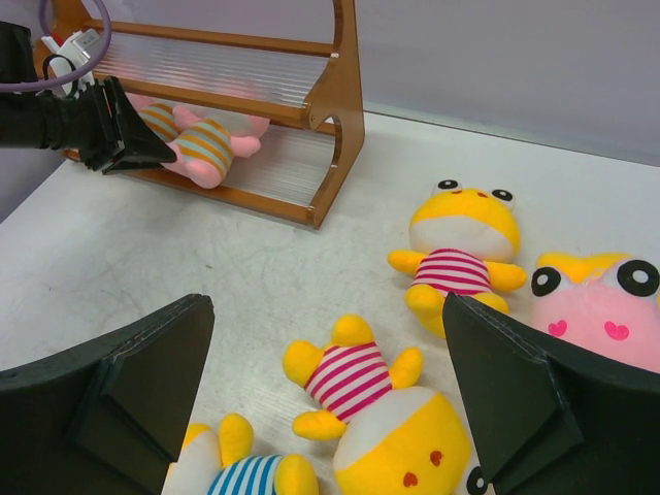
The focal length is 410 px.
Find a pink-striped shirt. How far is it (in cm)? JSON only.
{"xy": [349, 381], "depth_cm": 36.9}
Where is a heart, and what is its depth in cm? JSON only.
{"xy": [560, 327], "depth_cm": 31.4}
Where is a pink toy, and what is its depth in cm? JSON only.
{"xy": [594, 301], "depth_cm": 30.9}
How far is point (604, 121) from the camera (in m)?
0.551
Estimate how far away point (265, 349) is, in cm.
47.2
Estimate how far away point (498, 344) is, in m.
0.103
